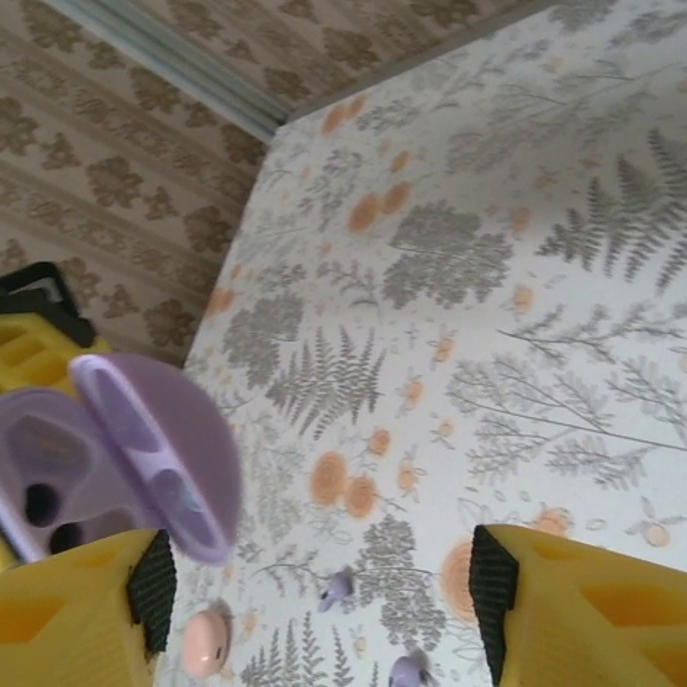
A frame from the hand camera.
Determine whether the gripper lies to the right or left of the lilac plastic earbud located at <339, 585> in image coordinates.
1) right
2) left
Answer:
2
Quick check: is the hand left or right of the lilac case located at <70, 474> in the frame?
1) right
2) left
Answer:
1
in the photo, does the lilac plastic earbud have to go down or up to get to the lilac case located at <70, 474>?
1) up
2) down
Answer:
1
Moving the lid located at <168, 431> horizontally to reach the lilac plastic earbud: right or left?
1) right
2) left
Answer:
1
